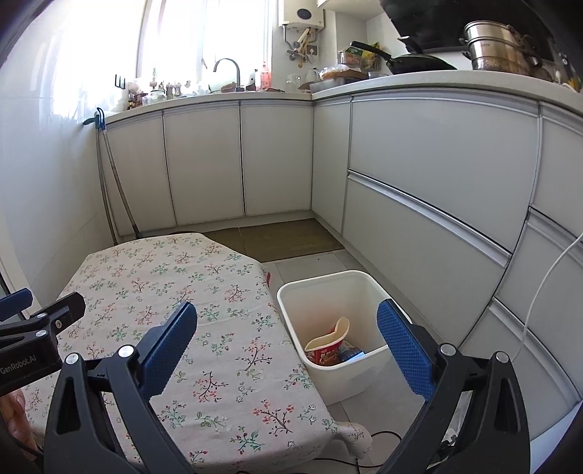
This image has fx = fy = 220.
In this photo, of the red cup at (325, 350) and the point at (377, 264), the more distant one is the point at (377, 264).
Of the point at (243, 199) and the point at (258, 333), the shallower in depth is the point at (258, 333).
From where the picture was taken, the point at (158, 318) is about 15 in away.
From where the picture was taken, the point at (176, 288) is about 18 in away.
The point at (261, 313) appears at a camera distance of 16 in.
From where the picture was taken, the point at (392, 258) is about 28 in away.
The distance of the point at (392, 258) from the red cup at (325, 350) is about 17 in.
